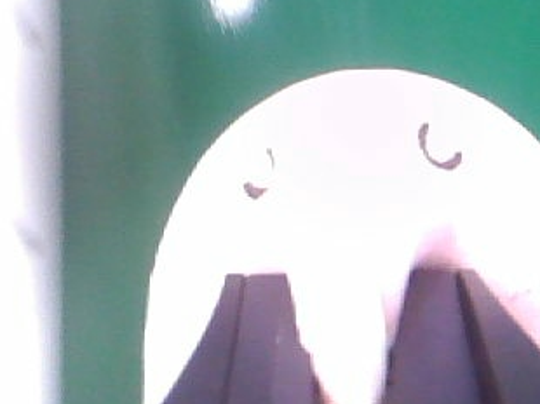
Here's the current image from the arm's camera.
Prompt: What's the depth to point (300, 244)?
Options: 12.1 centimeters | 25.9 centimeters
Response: 12.1 centimeters

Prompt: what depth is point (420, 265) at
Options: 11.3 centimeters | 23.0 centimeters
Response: 11.3 centimeters

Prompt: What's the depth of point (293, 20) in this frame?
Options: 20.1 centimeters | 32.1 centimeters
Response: 32.1 centimeters

